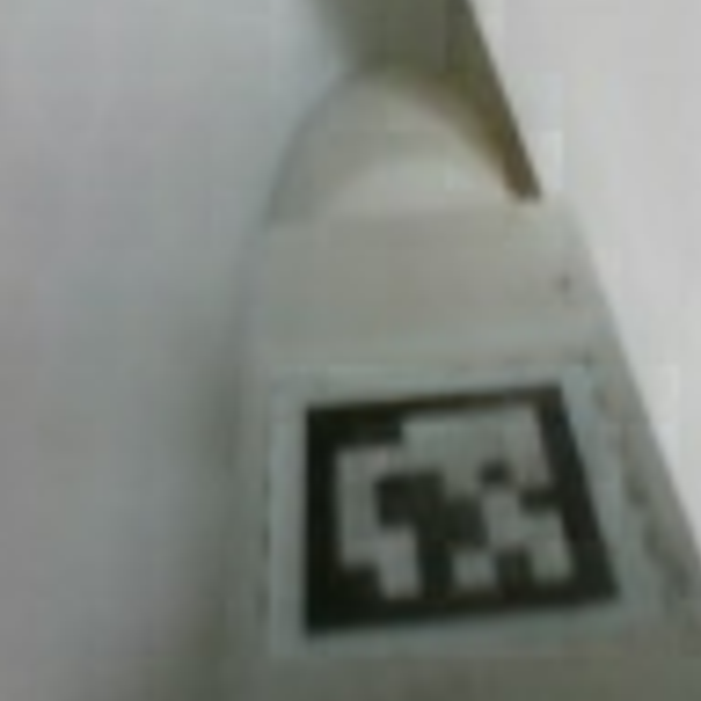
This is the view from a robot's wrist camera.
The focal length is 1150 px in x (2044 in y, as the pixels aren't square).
What's the range from the camera to the leg at (653, 91)?
Answer: Approximately 114 mm
How far is point (237, 164) from where the picture was taken?
Answer: Approximately 142 mm
How do point (156, 361) and point (646, 237) compare, which is closer to the camera?
Answer: Point (646, 237)
What's the camera's distance to point (208, 281)?
Answer: Approximately 144 mm
how about point (638, 478), is it farther than 200 mm from the camera
(Y/N)
Answer: N
Say whether point (259, 113) is located less than 83 mm from the camera that shot this. (Y/N)
Answer: N
Give me the depth of point (580, 40).
Answer: Approximately 113 mm
